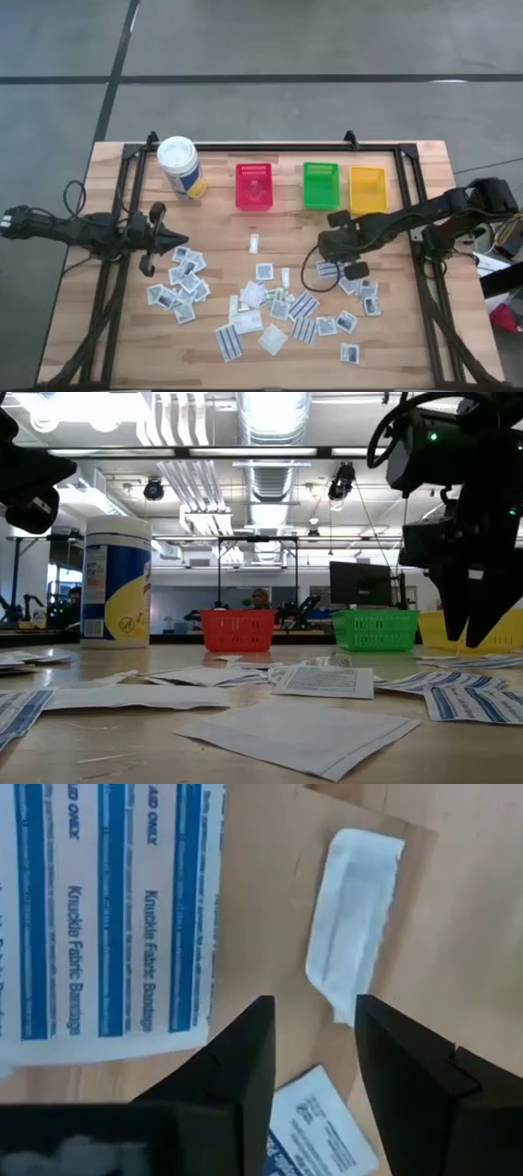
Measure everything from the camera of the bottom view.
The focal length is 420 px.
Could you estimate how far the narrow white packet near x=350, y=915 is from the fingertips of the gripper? 3.2 centimetres
